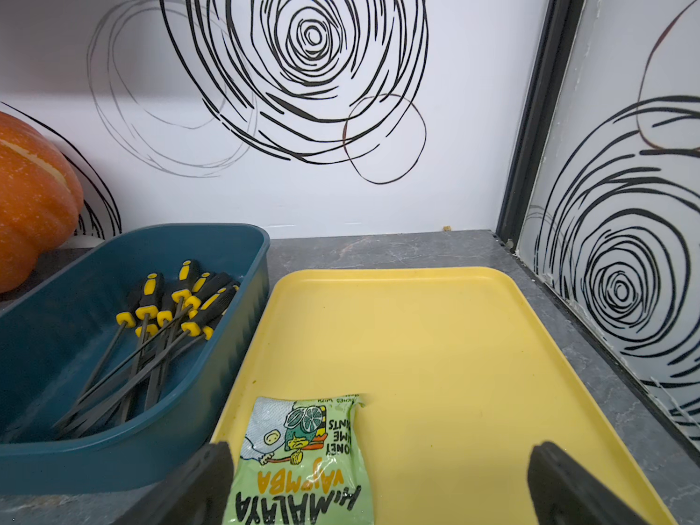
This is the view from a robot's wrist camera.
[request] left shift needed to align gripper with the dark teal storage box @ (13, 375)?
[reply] Yes
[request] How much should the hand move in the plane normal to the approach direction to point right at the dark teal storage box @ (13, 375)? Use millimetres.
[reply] 273 mm left / 74 mm down
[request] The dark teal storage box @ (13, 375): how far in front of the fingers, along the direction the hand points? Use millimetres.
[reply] About 113 mm
